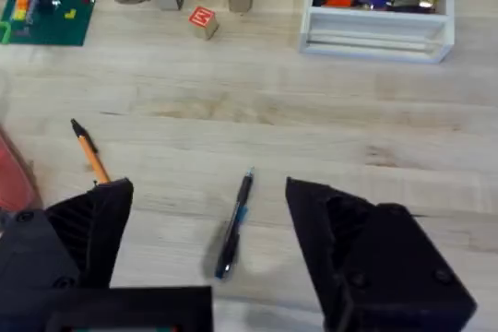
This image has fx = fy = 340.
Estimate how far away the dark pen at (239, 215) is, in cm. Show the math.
Actual size ~ 14.0 cm
Edge pixels: (221, 279), (253, 169)
Apparent size = sqrt((253 - 221)**2 + (279 - 169)**2) = 115 px
Depth = focal length * actual size / apparent size = 340 * 14.0 / 115 = 41.4 cm
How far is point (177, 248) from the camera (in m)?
0.419
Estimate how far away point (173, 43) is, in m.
0.512
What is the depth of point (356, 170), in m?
0.418
